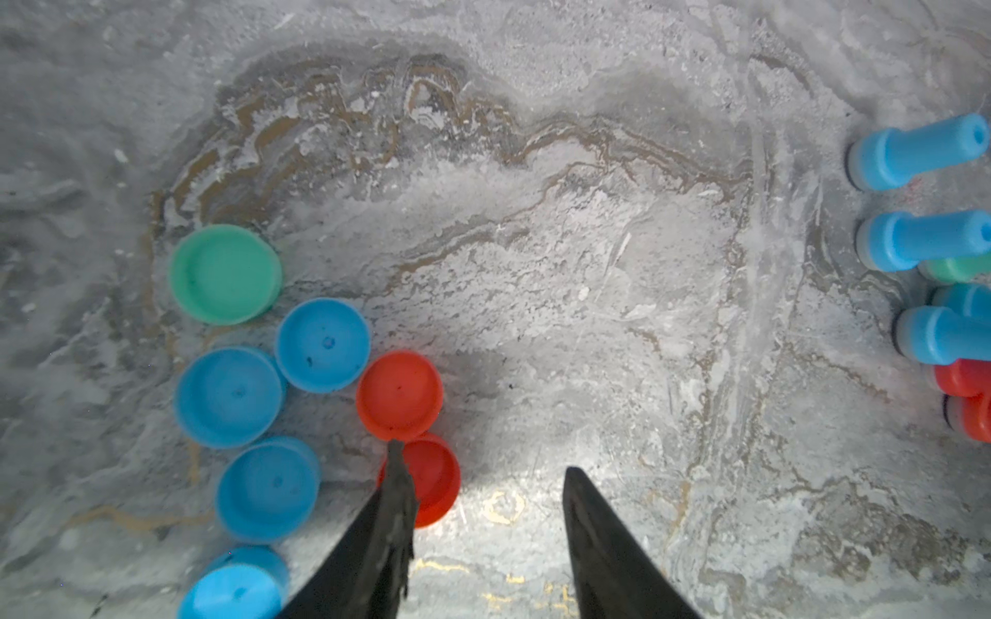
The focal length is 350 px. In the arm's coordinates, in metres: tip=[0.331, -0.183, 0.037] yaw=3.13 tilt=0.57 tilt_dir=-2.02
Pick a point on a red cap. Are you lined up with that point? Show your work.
Red cap: at (437, 482)
Where the gripper would land: (468, 450)
Error right in the picture ~ -0.011 m
Error up in the picture ~ -0.008 m
Picture right, in the arm's axes = (cos(yaw), sin(yaw)) = (cos(3.13), sin(3.13)) = (-1.000, 0.012)
Picture up, in the arm's axes = (-sin(yaw), cos(yaw)) = (-0.012, -1.000)
Move = error right * picture right + error up * picture up = -0.011 * (-1.000, 0.012) + (-0.008) * (-0.012, -1.000) = (0.011, 0.008) m
Goal = tip + move = (0.331, -0.183) + (0.011, 0.008) = (0.342, -0.175) m
Distance to move = sqrt(0.011**2 + 0.008**2) = 0.014 m
Lined up (within 0.02 m)? 0.014 < 0.02, so yes
